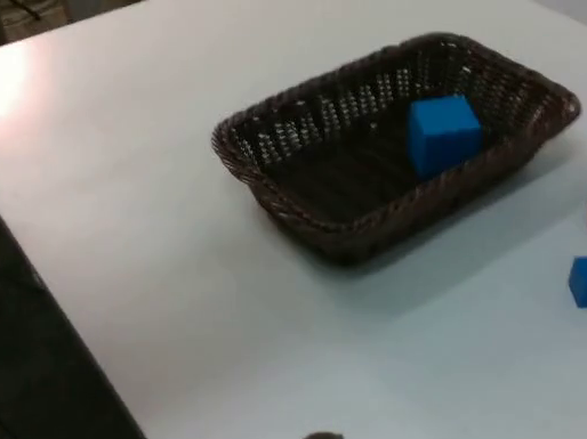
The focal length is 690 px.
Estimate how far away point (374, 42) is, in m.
0.847
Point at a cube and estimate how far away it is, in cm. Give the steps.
Position in the image: (442, 135)
Edges: (407, 147), (474, 115)
Size in pixels = √((474 − 407)² + (147 − 115)²) = 74 px
Actual size ≈ 6.6 cm
Depth = focal length × actual size / size in pixels = 690 × 6.6 / 74 = 61.5 cm
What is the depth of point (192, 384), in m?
0.497
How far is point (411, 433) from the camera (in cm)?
46.4
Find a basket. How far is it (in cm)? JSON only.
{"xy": [311, 221], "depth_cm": 52.6}
